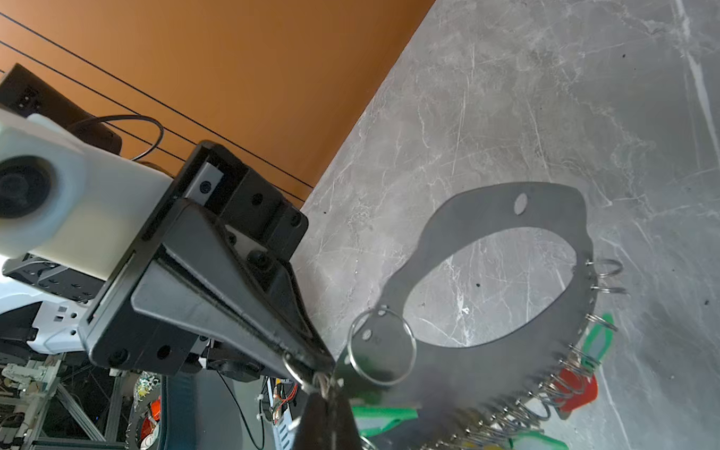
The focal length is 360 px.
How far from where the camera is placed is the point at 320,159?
0.738 m

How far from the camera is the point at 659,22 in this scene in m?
0.338

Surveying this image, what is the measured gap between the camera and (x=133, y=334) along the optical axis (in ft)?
0.473

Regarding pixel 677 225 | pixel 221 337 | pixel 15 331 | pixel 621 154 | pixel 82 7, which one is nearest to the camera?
pixel 221 337

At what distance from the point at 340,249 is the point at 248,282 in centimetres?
43.8

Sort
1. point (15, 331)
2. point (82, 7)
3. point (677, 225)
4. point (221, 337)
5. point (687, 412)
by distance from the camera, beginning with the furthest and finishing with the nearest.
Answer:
1. point (82, 7)
2. point (15, 331)
3. point (677, 225)
4. point (687, 412)
5. point (221, 337)

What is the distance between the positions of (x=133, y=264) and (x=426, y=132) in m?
0.437

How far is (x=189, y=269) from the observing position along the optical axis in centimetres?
13.3

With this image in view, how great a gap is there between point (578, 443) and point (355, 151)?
1.554 ft

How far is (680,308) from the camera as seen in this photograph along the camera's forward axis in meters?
0.267

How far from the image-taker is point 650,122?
31.7 centimetres

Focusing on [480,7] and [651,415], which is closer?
[651,415]

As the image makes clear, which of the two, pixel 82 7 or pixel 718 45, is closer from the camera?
pixel 718 45

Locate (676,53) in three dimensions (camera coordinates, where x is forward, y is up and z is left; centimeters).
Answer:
(32.0, 13.6, -26.4)

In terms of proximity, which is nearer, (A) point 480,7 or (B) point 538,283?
(B) point 538,283

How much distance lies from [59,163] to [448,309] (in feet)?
1.182

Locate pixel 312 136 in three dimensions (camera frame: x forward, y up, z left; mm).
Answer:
(707, 169, 98)

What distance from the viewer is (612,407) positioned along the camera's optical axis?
274mm

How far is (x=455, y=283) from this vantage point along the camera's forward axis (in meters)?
0.397

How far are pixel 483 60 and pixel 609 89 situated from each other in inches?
6.66

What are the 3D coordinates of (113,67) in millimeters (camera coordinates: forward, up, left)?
(522, 235, 391)

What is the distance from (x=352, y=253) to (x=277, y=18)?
0.390 meters

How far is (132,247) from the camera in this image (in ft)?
0.495
